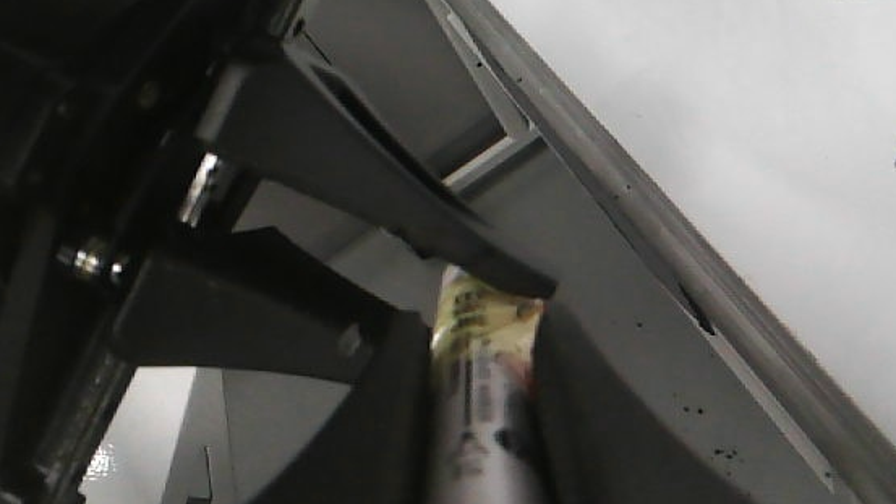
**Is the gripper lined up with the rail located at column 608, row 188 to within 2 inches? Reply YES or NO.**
NO

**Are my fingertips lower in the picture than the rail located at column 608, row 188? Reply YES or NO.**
YES

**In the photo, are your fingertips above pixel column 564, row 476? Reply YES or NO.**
YES

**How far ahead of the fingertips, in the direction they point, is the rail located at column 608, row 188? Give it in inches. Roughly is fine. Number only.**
8

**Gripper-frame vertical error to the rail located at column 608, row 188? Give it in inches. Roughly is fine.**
down: 2

